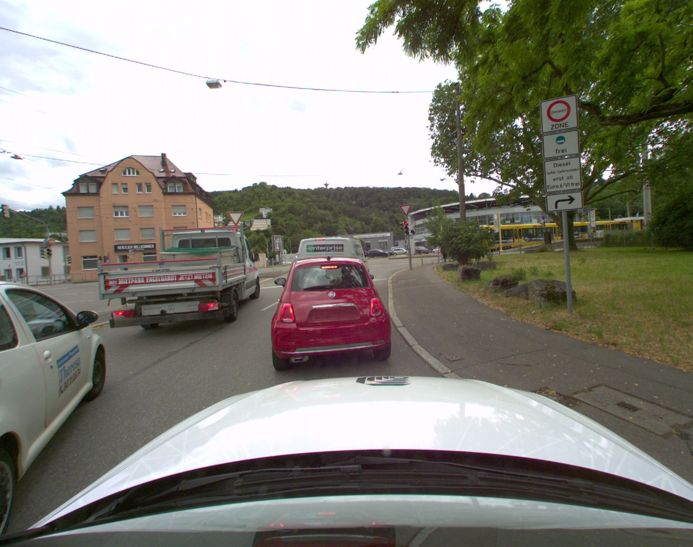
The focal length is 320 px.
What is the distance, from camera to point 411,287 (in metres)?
11.3

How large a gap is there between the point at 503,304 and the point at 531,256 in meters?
16.4

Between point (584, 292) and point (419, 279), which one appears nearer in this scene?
point (584, 292)

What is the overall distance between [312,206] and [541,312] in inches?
1232

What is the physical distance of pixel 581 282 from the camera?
8.59 meters

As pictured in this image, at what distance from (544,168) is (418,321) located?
3.65 meters

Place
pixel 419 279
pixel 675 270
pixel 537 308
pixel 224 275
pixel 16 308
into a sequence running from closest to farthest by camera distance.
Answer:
1. pixel 16 308
2. pixel 537 308
3. pixel 224 275
4. pixel 675 270
5. pixel 419 279

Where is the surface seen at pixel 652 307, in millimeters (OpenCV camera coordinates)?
(5245, 579, 5007)

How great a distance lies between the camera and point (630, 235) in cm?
2636

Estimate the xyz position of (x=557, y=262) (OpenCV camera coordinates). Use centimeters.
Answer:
(1031, -49, 1464)

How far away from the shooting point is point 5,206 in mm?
25705

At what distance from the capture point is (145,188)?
48035 millimetres

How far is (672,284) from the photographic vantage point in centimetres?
683

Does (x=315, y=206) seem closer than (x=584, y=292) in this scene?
No

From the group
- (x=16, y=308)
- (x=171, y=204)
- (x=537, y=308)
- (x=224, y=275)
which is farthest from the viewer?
(x=171, y=204)

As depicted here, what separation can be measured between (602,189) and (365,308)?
23.8m

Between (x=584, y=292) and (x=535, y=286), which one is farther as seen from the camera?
(x=584, y=292)

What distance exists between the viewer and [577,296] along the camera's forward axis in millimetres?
6993

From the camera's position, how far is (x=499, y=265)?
1624cm

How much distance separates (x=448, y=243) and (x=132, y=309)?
15.3 meters

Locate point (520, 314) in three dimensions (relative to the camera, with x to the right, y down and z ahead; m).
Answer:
(3.47, 0.79, 6.07)

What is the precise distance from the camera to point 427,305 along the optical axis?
7.99 metres

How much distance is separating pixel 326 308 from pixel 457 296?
18.6 feet
